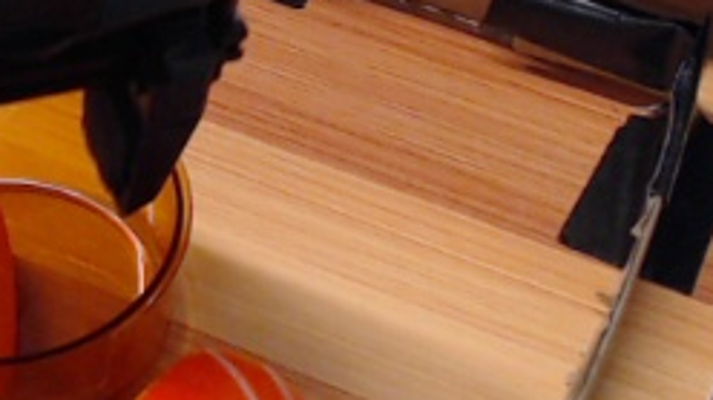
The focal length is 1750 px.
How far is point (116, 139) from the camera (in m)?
0.385
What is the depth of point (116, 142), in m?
0.385
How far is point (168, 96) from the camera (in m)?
0.356
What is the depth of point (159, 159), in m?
0.375
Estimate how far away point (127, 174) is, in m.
0.382
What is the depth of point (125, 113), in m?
0.375
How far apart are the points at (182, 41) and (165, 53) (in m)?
0.004
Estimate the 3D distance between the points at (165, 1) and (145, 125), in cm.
3.3
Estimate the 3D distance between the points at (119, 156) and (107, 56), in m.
0.037
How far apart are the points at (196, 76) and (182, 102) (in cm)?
0.8
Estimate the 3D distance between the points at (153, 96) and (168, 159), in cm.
2.6
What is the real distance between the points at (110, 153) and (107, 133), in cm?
0.5
